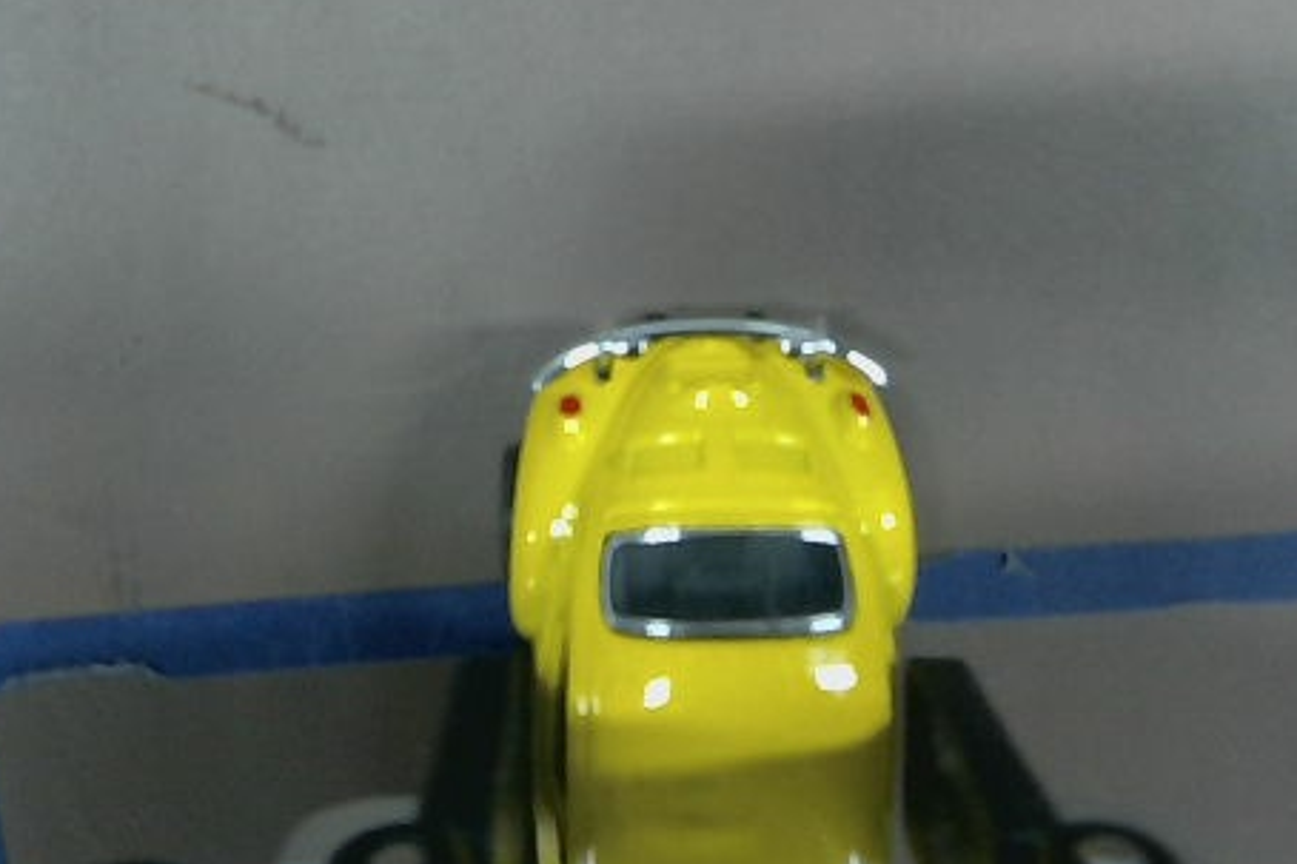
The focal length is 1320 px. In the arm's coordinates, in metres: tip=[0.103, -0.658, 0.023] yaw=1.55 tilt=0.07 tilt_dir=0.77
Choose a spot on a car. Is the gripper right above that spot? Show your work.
Car: pixel (708, 506)
Spot straight below the gripper: (708, 735)
Error right in the image ≈ -0.002 m
Error up in the image ≈ 0.033 m
Image right, in the arm's axes = (cos(yaw), sin(yaw)) = (cos(1.55), sin(1.55)) = (0.021, 1.000)
Image up, in the arm's axes = (-sin(yaw), cos(yaw)) = (-1.000, 0.021)
Move = error right × image right + error up × image up = -0.002 × (0.021, 1.000) + 0.033 × (-1.000, 0.021) = (-0.033, -0.001) m
Target = tip + move = (0.103, -0.658) + (-0.033, -0.001) = (0.070, -0.659) m
Distance to move = √((-0.033)² + (-0.001)²) = 0.033 m
Lined up (within 0.02 m)? 0.033 ≥ 0.02, so no
